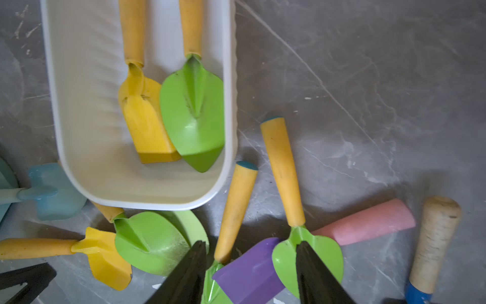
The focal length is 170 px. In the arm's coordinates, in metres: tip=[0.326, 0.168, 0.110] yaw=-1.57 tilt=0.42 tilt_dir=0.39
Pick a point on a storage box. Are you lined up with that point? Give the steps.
Storage box: pixel (86, 105)
Spot straight below the gripper: (263, 192)
Offset right in the image ≈ -0.176 m
Offset up in the image ≈ 0.087 m
Image right, in the arm's axes = (cos(yaw), sin(yaw)) = (cos(-1.57), sin(-1.57)) = (0.001, -1.000)
Image up, in the arm's axes = (-sin(yaw), cos(yaw)) = (1.000, 0.001)
Move = offset right × image right + offset up × image up = -0.176 × (0.001, -1.000) + 0.087 × (1.000, 0.001) = (0.087, 0.176) m
Target = tip + move = (0.326, 0.168) + (0.087, 0.176) = (0.413, 0.344) m
Distance to move = √(0.087² + 0.176²) = 0.196 m
Lined up (within 0.02 m)? 0.196 ≥ 0.02, so no
